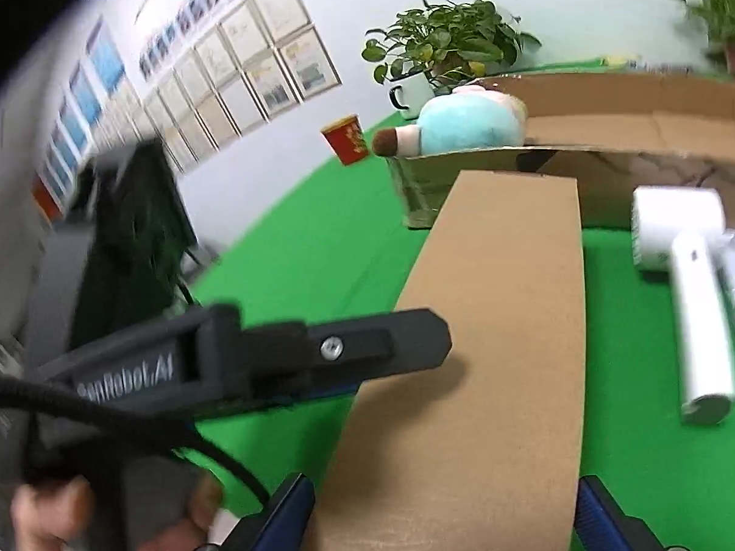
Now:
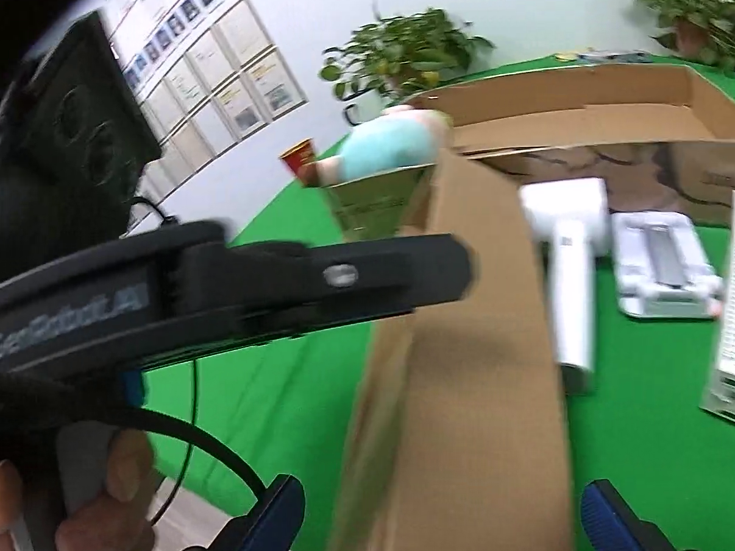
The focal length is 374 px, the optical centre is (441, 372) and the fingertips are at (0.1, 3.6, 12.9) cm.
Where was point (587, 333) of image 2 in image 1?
[731, 361]
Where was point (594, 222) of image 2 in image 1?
[711, 239]
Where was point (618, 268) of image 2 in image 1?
[734, 292]
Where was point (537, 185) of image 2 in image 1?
[649, 188]
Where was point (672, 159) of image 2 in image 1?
out of view
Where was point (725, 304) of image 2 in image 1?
out of view
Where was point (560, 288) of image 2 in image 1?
[687, 307]
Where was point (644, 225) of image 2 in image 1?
out of view
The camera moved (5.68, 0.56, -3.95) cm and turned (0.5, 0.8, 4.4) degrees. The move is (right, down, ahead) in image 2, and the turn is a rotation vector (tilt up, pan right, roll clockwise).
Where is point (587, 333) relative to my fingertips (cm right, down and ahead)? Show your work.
Same point in image 1: (731, 361)
Lens distortion: too large to triangulate
Depth ~ 17.6 cm
Right of the camera ~ 7.3 cm
Down from the camera ~ -1.9 cm
From the fingertips = (right, down, depth) - fingertips = (7.3, -1.9, 17.6) - (0.1, 3.6, 12.9) = (7.2, -5.5, 4.7) cm
If I closed now, would that point be between the fingertips? no
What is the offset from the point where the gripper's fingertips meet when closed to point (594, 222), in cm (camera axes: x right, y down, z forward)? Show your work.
Same point in image 1: (711, 239)
Lens distortion: too large to triangulate
Depth ~ 20.4 cm
Right of the camera ~ 9.5 cm
Down from the camera ~ -9.3 cm
From the fingertips = (right, down, depth) - fingertips = (9.5, -9.3, 20.4) - (0.1, 3.6, 12.9) = (9.4, -12.9, 7.5) cm
If I closed now, would that point be between the fingertips? no
